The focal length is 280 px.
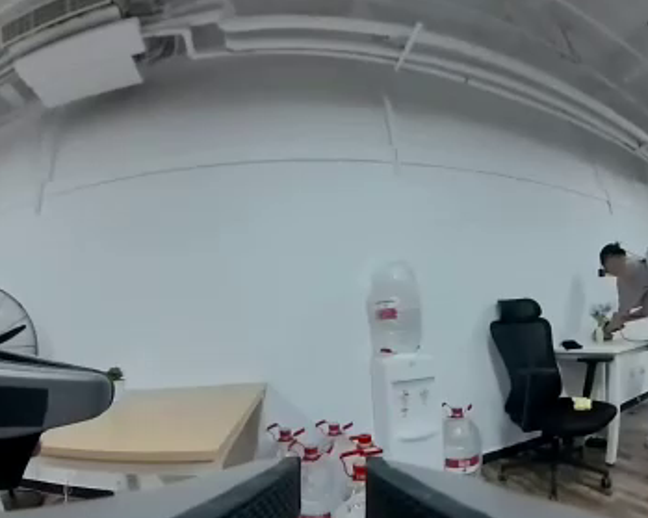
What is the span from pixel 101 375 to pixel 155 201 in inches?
70.58

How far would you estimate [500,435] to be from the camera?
1412mm

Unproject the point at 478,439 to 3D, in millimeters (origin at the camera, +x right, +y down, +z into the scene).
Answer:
(841, 939, 1175)

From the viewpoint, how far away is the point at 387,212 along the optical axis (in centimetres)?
174.5

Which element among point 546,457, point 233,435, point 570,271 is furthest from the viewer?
point 570,271

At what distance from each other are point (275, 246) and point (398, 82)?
5.412 ft

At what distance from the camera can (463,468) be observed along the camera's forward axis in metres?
1.10

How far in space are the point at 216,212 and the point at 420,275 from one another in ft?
4.17

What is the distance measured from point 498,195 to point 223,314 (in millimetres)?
2048

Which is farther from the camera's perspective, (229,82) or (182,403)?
(229,82)

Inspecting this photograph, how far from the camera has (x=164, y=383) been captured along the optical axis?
133.6cm

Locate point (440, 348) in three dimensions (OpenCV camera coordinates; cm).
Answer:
(70.9, 51.9, 154.0)

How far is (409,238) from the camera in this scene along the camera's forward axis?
1712 mm

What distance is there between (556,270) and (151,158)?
9.772 feet

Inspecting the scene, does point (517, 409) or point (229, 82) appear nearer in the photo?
point (517, 409)

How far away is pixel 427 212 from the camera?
178.1 centimetres

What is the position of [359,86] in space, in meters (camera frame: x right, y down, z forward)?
(0.247, -1.308, 2.023)

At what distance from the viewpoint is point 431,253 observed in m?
1.70

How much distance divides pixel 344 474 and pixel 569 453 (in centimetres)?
140.3

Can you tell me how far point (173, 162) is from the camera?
1.69 m

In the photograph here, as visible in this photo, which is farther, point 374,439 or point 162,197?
point 162,197

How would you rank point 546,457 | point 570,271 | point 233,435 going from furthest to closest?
point 570,271 → point 546,457 → point 233,435

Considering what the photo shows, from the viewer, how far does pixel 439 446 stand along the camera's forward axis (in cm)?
113.4
